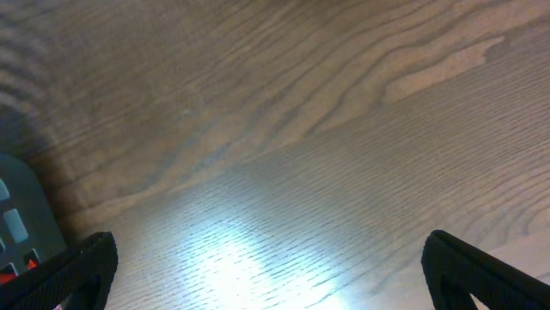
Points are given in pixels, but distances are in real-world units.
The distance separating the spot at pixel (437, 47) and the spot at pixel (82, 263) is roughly 0.298 m.
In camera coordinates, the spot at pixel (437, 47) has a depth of 0.253 m.
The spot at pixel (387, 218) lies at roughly 0.276 m from the camera.
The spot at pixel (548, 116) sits 0.263 m from the camera.
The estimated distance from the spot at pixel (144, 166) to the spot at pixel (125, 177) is 0.023 m.
